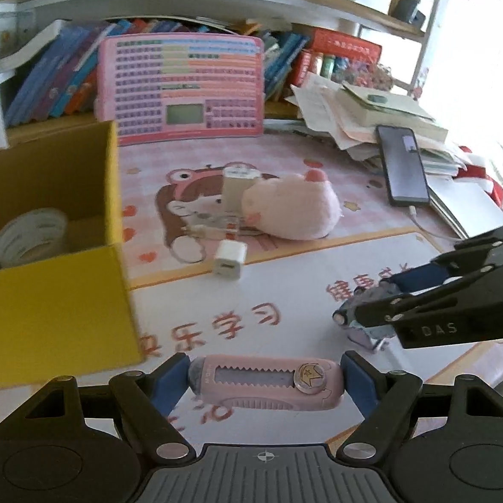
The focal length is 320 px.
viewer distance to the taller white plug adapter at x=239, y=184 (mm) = 361
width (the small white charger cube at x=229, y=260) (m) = 0.027
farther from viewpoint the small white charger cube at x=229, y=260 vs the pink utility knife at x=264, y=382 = small white charger cube
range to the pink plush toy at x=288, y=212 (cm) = 32.6
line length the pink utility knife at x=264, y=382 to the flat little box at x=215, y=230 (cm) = 23.3
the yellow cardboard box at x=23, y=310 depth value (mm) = 143
